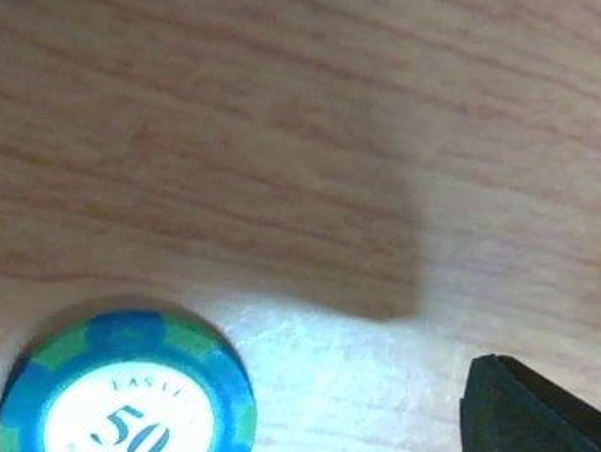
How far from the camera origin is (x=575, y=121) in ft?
0.348

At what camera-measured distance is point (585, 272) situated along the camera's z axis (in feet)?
0.387

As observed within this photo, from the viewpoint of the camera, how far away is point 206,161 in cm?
9.2

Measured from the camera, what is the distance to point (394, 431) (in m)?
0.120

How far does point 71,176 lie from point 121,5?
2.4 centimetres

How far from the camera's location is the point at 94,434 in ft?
0.330

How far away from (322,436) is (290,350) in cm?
1.8

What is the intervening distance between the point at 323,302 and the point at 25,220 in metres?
0.047

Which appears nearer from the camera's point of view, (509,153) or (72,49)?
(72,49)

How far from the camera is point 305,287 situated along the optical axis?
0.340ft

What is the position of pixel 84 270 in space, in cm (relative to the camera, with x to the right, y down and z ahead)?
(-3.1, 0.6, 9.3)

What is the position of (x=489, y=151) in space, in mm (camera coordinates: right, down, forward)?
(29, -12, 104)

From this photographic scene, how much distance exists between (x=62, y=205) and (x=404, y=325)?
0.191ft

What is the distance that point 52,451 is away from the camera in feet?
0.329

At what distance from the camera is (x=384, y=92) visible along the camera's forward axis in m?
0.095

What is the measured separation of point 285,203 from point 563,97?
0.046m

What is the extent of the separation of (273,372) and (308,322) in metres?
0.010

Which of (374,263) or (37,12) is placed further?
(374,263)

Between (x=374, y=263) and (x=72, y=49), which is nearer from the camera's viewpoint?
(x=72, y=49)

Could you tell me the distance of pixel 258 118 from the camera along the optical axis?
0.091 meters

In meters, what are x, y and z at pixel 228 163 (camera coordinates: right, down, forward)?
(-0.010, -0.009, 0.093)
